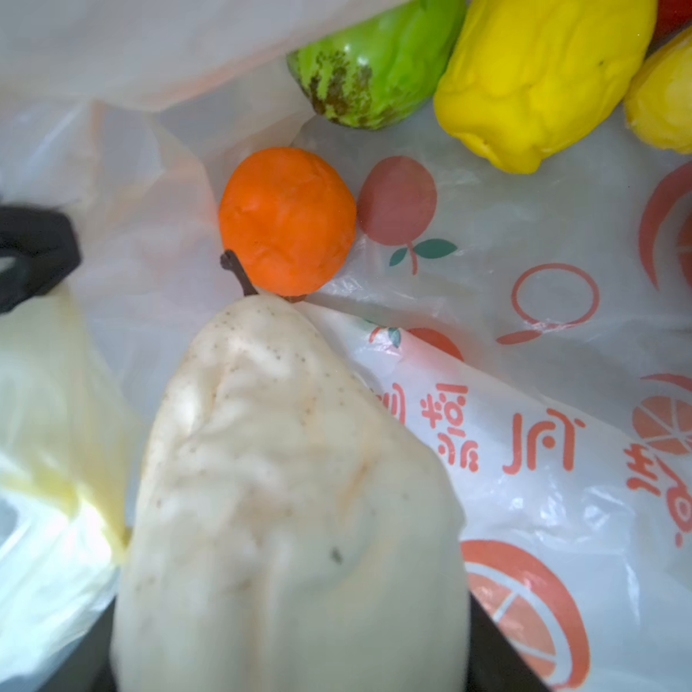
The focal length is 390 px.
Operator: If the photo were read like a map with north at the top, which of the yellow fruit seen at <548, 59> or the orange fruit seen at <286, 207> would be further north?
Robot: the yellow fruit
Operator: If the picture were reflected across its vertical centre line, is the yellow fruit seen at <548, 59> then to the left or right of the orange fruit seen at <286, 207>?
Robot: left
